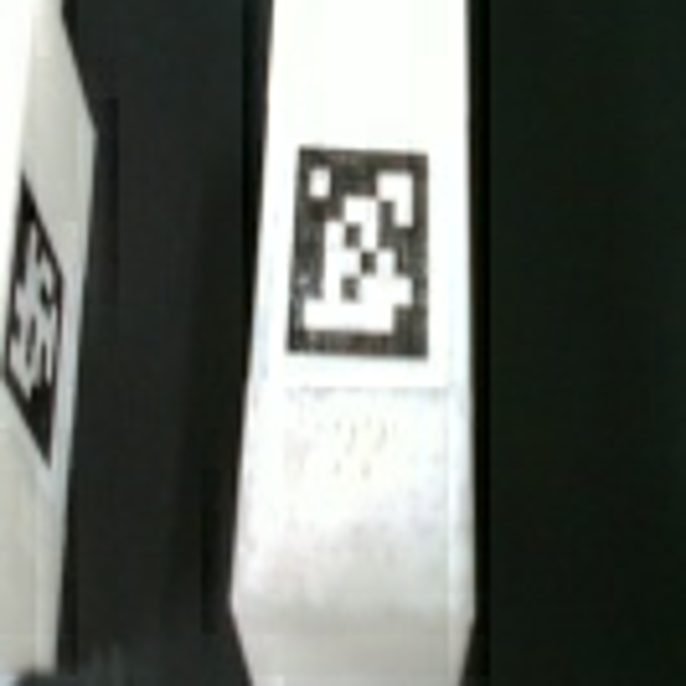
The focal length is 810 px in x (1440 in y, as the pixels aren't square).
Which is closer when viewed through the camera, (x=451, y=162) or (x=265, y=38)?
(x=451, y=162)

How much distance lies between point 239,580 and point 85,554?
0.145 feet

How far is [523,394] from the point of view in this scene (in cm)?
14.3

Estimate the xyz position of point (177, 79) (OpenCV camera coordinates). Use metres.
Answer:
(-0.032, -0.029, 0.164)

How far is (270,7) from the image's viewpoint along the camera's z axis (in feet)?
0.551

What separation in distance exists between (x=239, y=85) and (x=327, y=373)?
2.45 inches

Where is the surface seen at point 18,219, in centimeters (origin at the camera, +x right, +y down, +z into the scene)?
(-4.8, -1.0, 12.5)

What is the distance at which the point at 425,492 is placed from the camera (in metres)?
0.106

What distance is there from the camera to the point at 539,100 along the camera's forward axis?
160 millimetres

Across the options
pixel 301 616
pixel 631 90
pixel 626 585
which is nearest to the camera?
pixel 301 616

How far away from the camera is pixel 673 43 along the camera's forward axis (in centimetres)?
16.2

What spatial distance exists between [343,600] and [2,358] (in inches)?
2.08

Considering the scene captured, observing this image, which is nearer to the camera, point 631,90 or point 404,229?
point 404,229

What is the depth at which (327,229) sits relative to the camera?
4.67 inches

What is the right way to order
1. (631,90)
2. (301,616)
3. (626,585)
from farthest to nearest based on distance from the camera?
(631,90) → (626,585) → (301,616)

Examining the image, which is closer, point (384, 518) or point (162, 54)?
point (384, 518)

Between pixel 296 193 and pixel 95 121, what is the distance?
5.9 centimetres

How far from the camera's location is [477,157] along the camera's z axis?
157mm

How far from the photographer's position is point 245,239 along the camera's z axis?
0.503ft

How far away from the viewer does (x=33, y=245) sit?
0.432ft

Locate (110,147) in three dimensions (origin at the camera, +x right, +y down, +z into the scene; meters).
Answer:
(-0.044, -0.021, 0.160)
